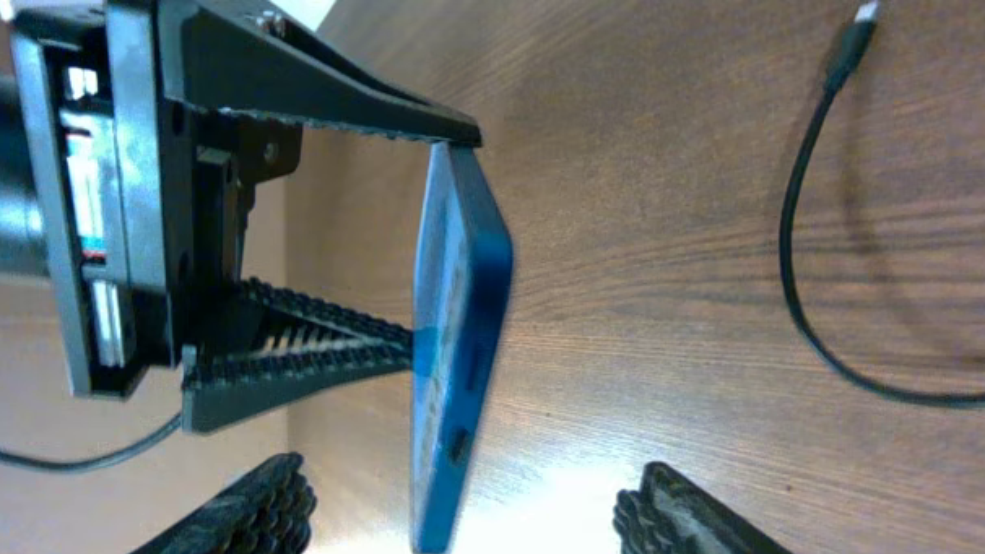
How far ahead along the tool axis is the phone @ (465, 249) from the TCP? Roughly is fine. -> I'd say 1 cm.
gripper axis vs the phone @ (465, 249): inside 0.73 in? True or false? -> false
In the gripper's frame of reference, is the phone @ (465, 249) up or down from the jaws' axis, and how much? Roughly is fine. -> Shift 4 cm up.
